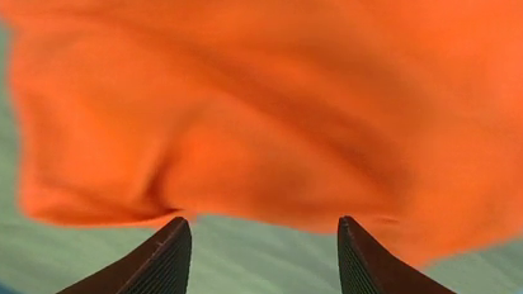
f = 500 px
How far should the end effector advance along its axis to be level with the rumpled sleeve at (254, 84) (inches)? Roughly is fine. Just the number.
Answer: 3
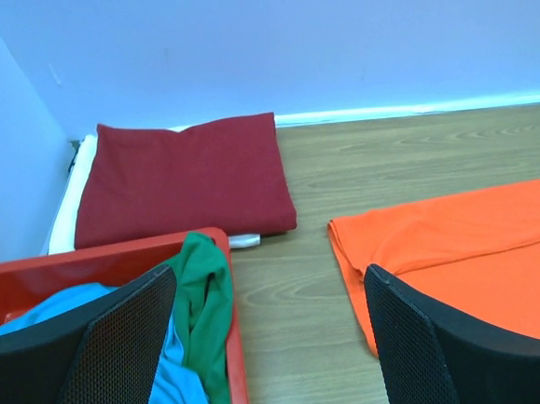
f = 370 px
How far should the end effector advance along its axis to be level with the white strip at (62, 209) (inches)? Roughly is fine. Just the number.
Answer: 10
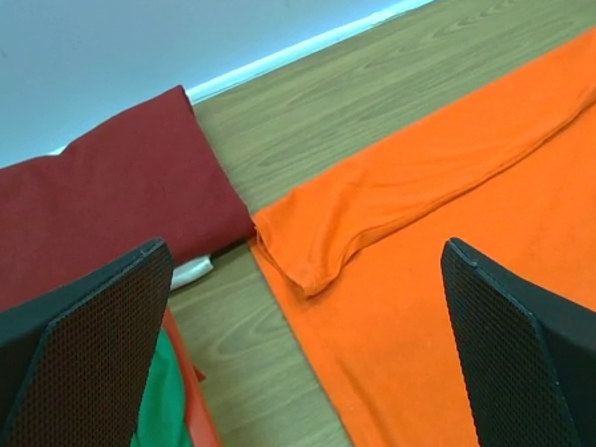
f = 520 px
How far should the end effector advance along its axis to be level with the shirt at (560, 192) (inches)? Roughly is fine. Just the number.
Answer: 8
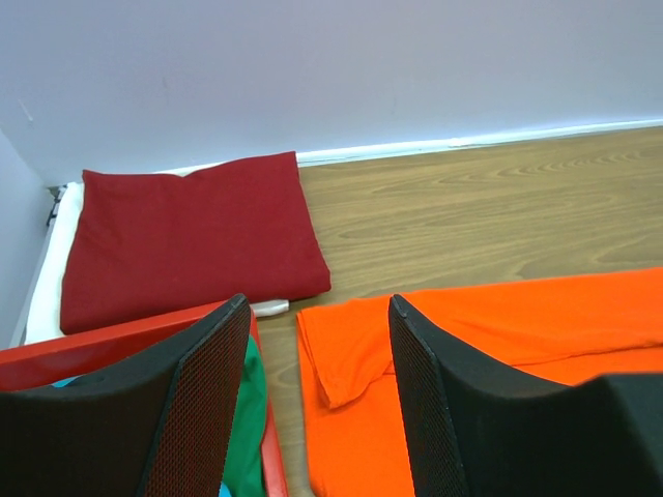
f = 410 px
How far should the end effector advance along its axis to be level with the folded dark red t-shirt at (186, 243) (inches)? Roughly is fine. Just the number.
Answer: 8
